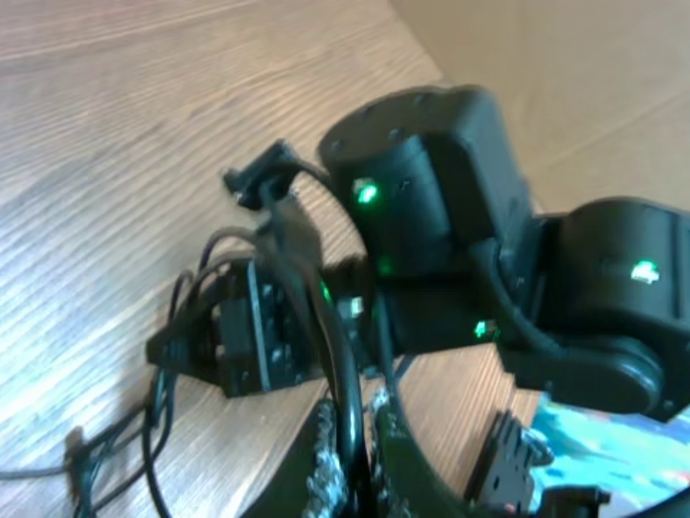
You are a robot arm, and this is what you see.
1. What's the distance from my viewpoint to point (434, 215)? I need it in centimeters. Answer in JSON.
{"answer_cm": 17.9}
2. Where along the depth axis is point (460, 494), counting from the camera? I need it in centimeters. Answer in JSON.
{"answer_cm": 49.0}
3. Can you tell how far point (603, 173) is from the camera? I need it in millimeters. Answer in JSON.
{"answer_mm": 727}
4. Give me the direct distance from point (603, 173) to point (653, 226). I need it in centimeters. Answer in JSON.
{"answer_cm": 62.5}
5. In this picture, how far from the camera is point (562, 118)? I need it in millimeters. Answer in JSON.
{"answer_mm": 715}
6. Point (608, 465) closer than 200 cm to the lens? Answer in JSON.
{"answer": true}
